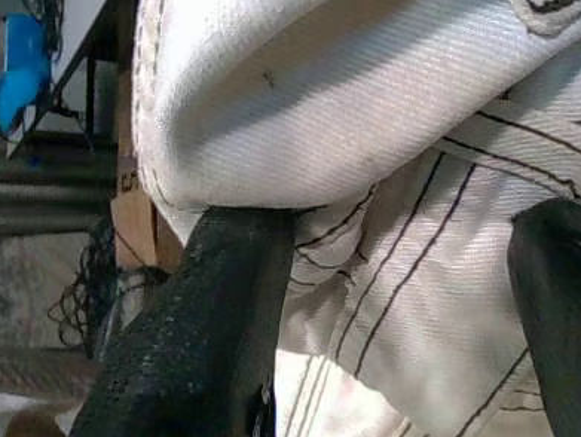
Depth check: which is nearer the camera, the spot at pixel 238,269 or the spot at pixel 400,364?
spot at pixel 238,269

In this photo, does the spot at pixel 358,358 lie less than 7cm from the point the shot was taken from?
No.

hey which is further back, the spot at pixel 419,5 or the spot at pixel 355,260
spot at pixel 355,260

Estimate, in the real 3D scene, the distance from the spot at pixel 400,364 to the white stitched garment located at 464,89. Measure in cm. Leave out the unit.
6.3

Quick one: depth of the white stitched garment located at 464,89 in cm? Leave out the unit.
7.7

